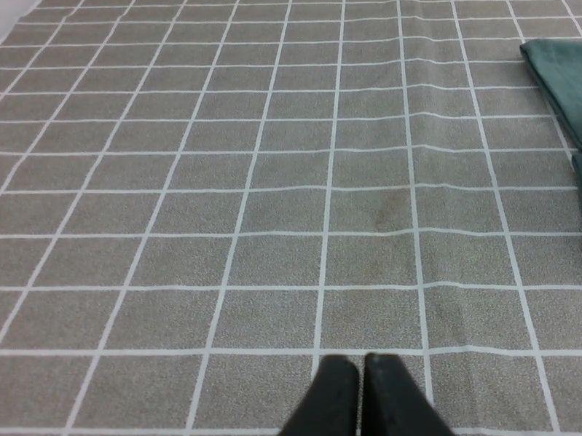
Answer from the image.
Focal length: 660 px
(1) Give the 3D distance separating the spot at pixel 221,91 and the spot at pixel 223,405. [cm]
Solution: Around 26.8 centimeters
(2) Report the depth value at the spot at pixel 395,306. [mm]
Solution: Around 300 millimeters
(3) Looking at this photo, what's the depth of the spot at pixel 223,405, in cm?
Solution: Around 26.6 centimeters
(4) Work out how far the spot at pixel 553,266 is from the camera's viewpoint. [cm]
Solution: Around 31.1 centimeters
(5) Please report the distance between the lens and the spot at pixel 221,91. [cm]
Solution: Around 47.5 centimeters
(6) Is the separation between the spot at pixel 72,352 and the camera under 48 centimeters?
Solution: Yes
